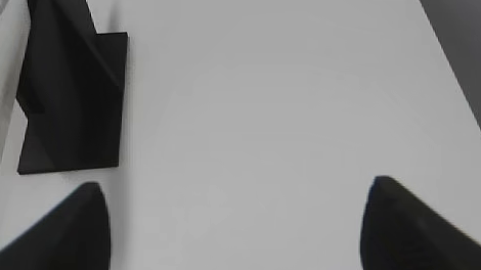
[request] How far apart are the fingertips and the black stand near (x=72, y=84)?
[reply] 302 mm.
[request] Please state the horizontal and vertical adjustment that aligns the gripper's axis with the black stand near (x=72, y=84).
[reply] 124 mm left and 65 mm down.
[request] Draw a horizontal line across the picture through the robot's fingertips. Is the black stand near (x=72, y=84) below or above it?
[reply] Above.
